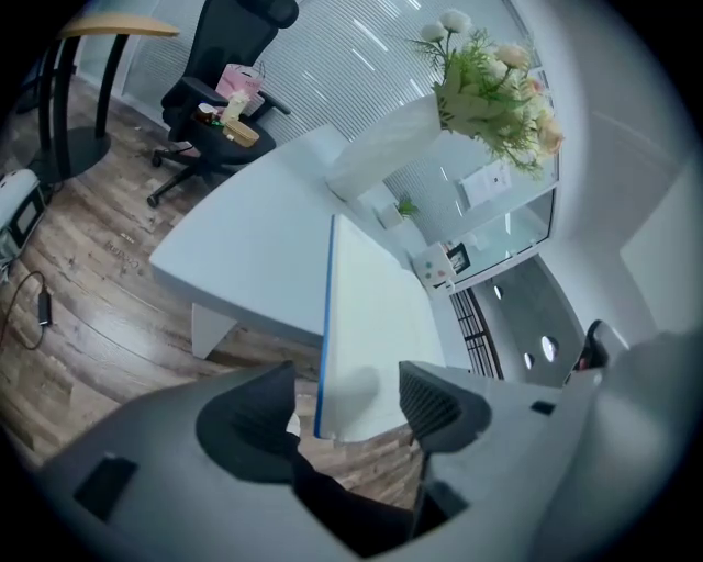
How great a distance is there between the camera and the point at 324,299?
0.126 metres

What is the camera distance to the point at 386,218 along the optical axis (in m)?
0.348

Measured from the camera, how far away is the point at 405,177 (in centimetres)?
106.8

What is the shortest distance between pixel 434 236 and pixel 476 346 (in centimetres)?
207.9

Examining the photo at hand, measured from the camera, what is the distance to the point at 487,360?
2.067m

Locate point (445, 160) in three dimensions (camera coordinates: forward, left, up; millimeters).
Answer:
(943, -690, 867)

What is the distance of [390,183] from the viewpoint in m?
1.112

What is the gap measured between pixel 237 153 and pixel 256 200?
77.2 centimetres

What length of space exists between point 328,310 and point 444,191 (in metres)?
1.475

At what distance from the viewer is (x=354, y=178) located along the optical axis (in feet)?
0.688

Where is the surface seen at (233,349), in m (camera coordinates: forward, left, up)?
(0.641, 0.537, -0.320)

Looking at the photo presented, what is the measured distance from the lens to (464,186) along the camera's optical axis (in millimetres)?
1073

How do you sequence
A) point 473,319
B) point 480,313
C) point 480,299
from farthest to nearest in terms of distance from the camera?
point 480,299
point 473,319
point 480,313

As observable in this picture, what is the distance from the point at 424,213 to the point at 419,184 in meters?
0.274

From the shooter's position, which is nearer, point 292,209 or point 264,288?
point 264,288

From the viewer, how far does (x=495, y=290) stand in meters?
3.562

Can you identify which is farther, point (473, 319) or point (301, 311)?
point (473, 319)
